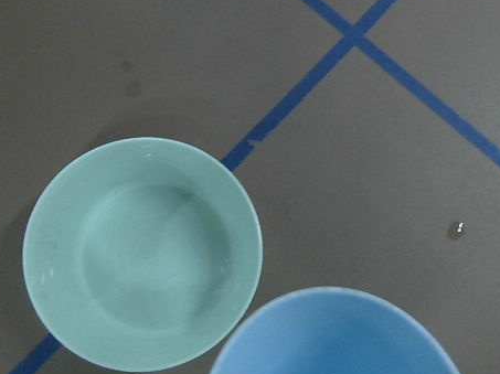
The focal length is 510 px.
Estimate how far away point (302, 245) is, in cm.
31.1
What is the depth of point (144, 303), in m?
0.291
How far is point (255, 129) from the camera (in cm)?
32.2
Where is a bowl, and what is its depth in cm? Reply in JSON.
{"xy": [144, 244], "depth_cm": 29.8}
